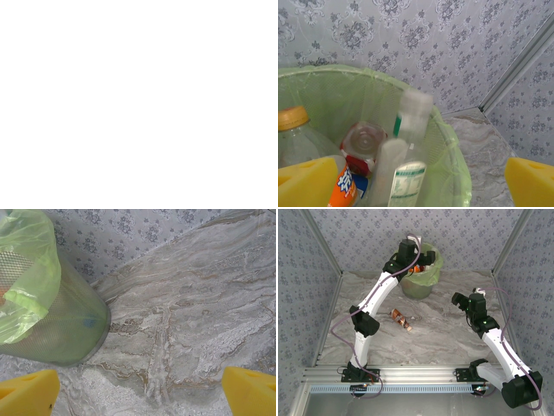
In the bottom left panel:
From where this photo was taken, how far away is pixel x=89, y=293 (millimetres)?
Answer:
378 millimetres
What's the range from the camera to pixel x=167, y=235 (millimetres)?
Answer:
510 millimetres
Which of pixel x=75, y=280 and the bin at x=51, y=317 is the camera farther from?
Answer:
pixel x=75, y=280
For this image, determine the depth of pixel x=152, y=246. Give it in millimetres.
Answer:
527 millimetres
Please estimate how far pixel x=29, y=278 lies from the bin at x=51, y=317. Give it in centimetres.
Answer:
8.1 centimetres
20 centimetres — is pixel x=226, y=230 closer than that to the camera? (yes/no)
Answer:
no
